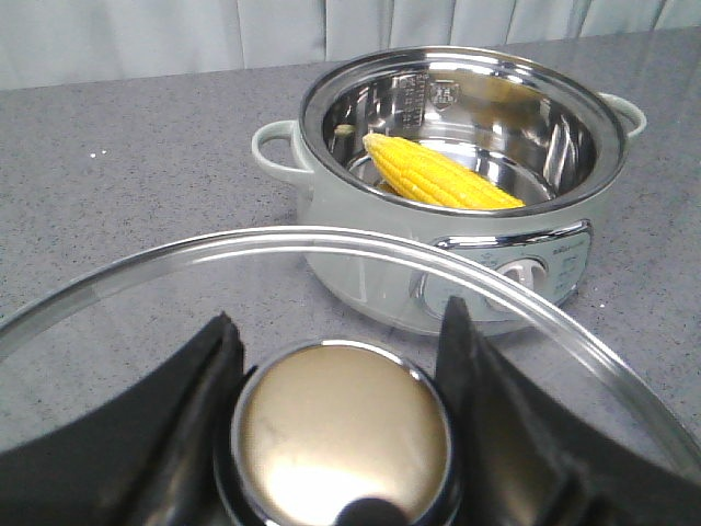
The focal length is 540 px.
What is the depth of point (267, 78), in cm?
73.1
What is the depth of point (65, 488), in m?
0.06
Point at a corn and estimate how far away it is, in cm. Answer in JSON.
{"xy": [420, 172], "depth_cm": 42.0}
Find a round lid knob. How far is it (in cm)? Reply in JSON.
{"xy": [342, 424], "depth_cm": 9.5}
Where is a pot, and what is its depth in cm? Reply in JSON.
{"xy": [549, 139], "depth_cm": 44.4}
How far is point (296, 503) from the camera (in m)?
0.08
